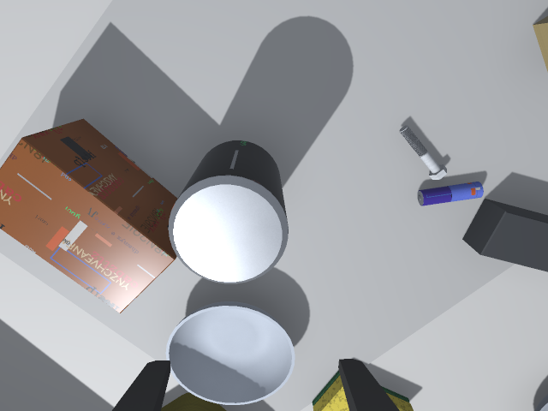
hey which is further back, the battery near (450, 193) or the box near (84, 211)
It's the battery.

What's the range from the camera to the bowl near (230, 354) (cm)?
38.4cm.

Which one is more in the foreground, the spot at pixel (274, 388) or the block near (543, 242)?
That would be the block near (543, 242).

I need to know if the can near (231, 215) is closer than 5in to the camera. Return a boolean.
False

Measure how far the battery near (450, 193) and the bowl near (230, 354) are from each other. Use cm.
Best guess: 27.2cm.

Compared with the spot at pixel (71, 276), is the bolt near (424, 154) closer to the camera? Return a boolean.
False

